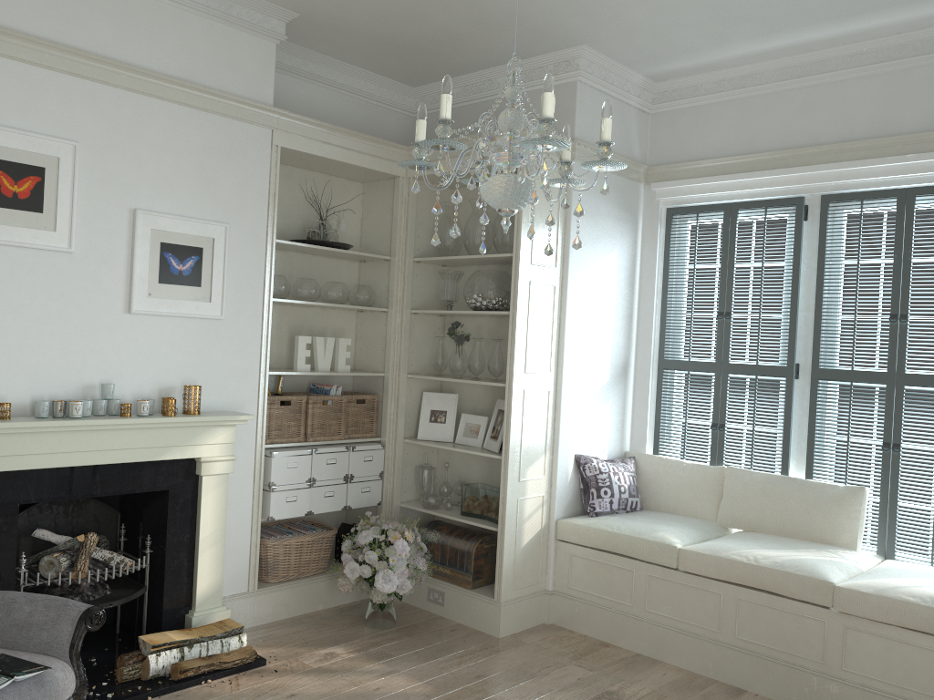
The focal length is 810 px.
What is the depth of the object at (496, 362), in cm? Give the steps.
Opposite edges: (497, 339), (497, 380)
Real span ≈ 24.5 cm
Apparent span = 380 - 339 = 41 px
Distance from the camera = focal length × real span / apparent span = 810 × 24.5 / 41 = 484.0 cm
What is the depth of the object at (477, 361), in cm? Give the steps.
Opposite edges: (483, 339), (473, 375)
Real span ≈ 22.9 cm
Apparent span = √((483 - 473)² + (375 - 339)²) = 37 px
Distance from the camera = focal length × real span / apparent span = 810 × 22.9 / 37 = 501.3 cm
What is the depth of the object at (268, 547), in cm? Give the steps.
Opposite edges: (277, 523), (275, 580)
Real span ≈ 33.2 cm
Apparent span = √((277 - 275)² + (580 - 523)²) = 57 px
Distance from the camera = focal length × real span / apparent span = 810 × 33.2 / 57 = 471.8 cm
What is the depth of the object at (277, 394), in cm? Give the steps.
Opposite edges: (278, 376), (270, 441)
Real span ≈ 38.7 cm
Apparent span = √((278 - 270)² + (441 - 376)²) = 65 px
Distance from the camera = focal length × real span / apparent span = 810 × 38.7 / 65 = 482.3 cm
